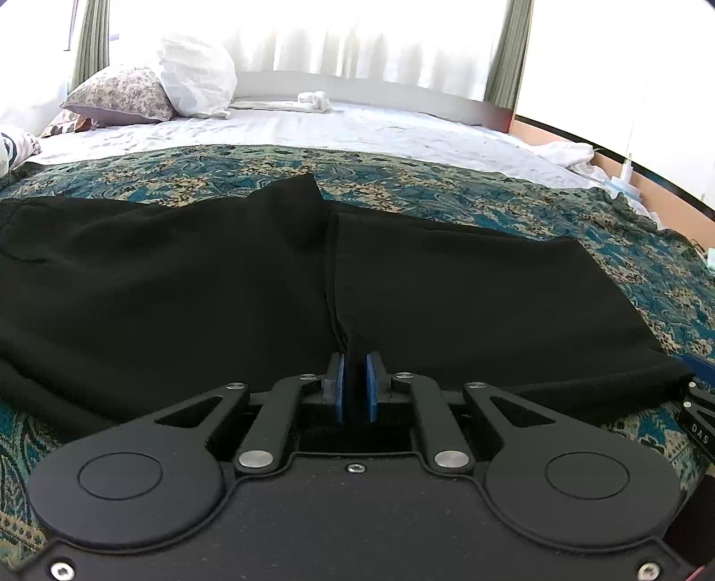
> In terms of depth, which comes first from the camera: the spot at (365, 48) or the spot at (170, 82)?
spot at (170, 82)
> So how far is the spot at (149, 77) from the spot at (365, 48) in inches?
41.5
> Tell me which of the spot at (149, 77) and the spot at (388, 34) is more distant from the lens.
spot at (388, 34)
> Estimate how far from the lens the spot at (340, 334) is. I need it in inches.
7.0
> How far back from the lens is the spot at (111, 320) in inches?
6.0
